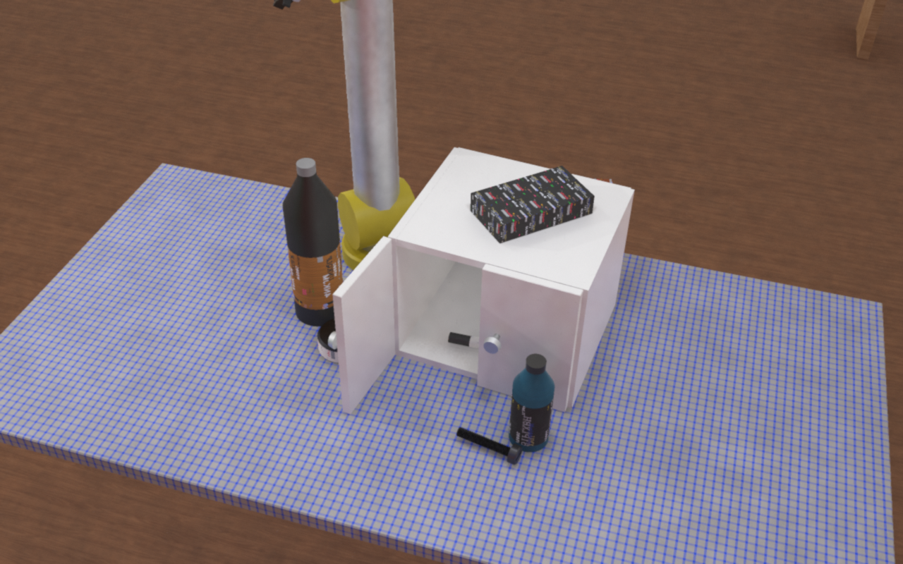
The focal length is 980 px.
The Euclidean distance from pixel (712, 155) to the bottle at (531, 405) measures two hundred fifty-three centimetres.
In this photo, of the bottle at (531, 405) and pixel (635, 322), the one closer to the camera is the bottle at (531, 405).
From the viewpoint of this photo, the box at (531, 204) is one hundred forty-nine centimetres away.
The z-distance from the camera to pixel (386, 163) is one hundred sixty-eight centimetres.
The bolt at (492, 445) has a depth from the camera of one hundred forty-eight centimetres.
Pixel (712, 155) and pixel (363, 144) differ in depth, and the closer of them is pixel (363, 144).
